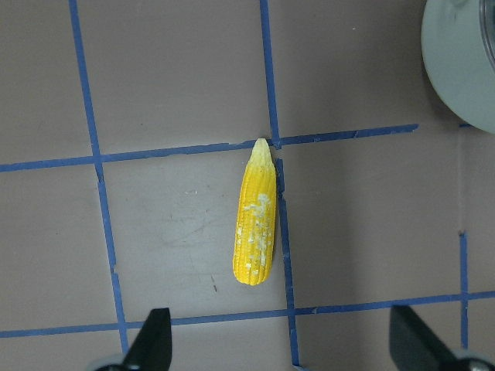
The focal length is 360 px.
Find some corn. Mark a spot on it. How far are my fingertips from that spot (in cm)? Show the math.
Where the fingertips would meet: at (277, 315), depth ≈ 16.0 cm
Corn: at (255, 226), depth ≈ 44.4 cm
Ahead = object depth − fingertip depth = 44.4 − 16.0 = 28.4 cm
Right of the fingertips ≈ -0.6 cm
Down from the fingertips ≈ -0.7 cm
Distance = √(ahead² + right² + down²) = √(28.4² + (-0.6)² + (-0.7)²) = 28.4 cm
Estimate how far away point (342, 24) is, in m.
0.453
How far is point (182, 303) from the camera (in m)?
0.512
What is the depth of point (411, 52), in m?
0.456
